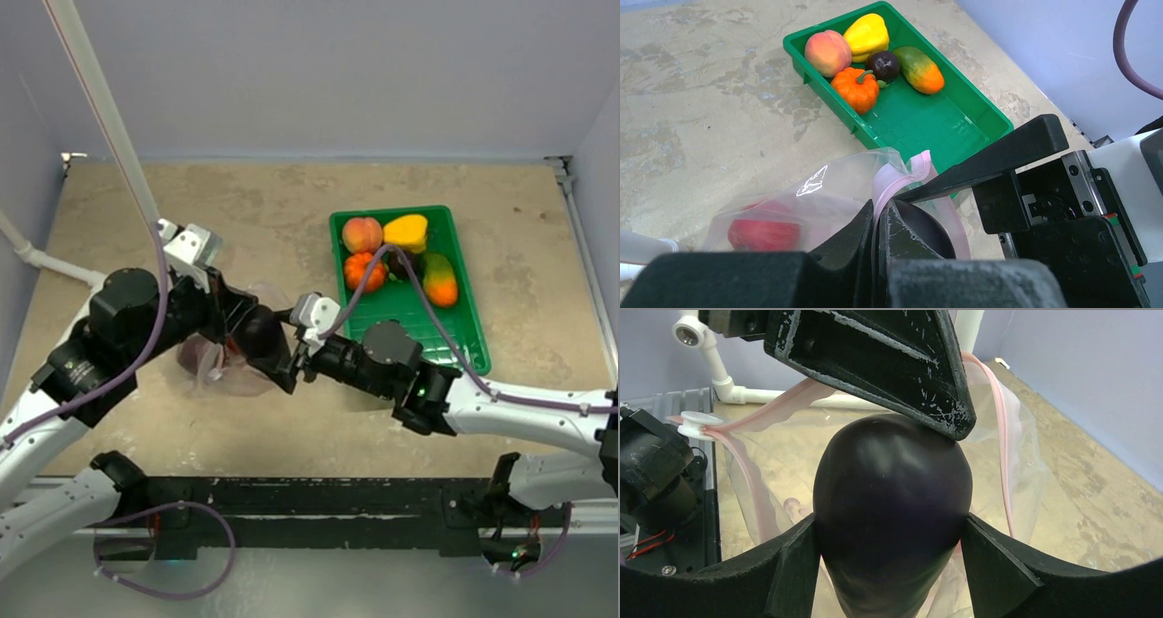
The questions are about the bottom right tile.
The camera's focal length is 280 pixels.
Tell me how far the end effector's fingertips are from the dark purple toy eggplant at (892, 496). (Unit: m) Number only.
0.046

